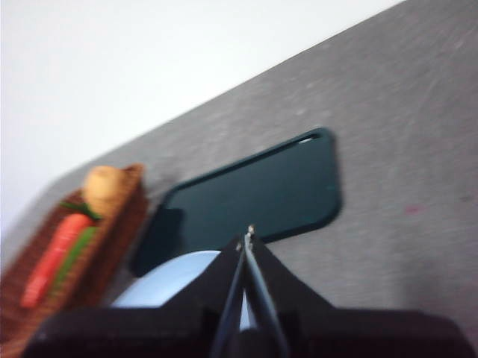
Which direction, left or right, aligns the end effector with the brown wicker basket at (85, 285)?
For the brown wicker basket at (85, 285), it's left.
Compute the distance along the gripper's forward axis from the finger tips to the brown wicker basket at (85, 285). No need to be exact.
Approx. 19 centimeters.
